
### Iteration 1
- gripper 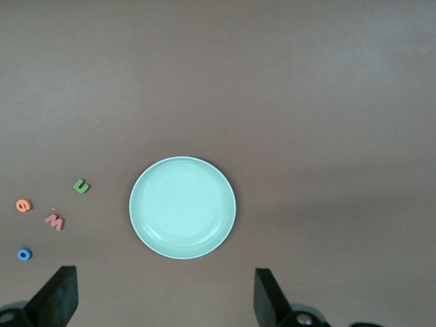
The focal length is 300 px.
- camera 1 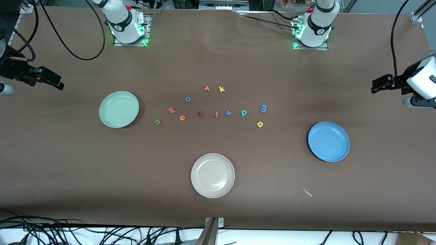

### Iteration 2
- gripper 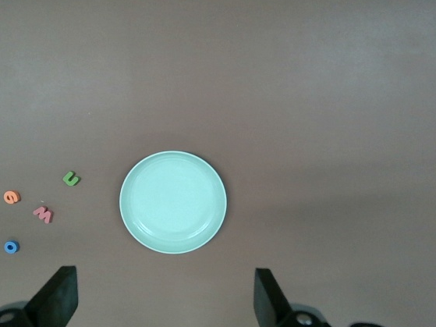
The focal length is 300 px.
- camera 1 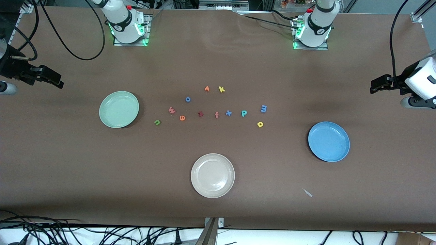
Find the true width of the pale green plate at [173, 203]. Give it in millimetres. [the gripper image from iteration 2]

200 mm.

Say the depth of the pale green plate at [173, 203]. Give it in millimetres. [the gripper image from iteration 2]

580 mm.

